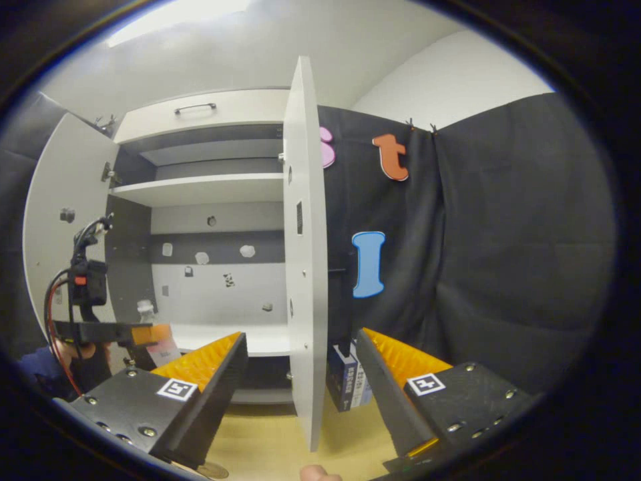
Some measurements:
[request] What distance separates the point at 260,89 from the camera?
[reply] 41.4 cm
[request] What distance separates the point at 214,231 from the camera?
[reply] 65.2 cm
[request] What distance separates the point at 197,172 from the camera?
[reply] 61.1 cm
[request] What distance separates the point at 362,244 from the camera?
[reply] 82.5 cm
